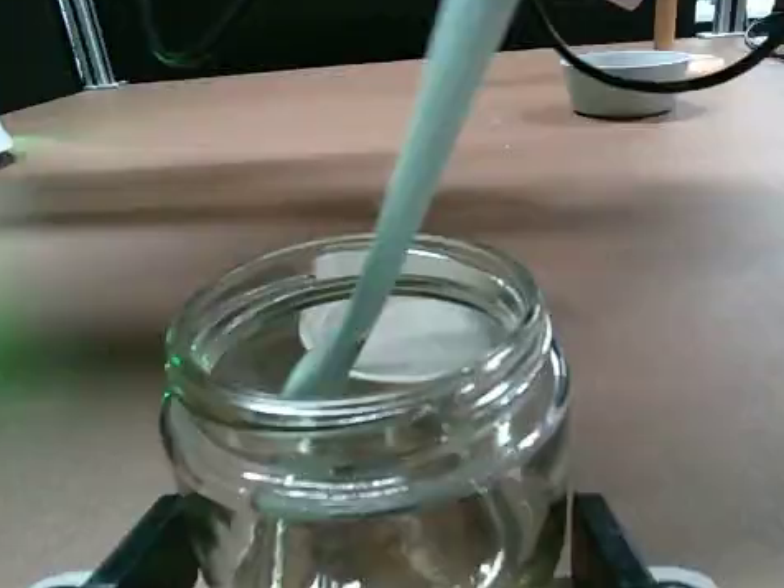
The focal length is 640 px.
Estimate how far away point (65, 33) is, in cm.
112.2
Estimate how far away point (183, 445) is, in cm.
11.7
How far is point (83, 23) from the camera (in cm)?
113.0
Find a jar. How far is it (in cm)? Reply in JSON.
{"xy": [379, 521], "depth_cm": 11.0}
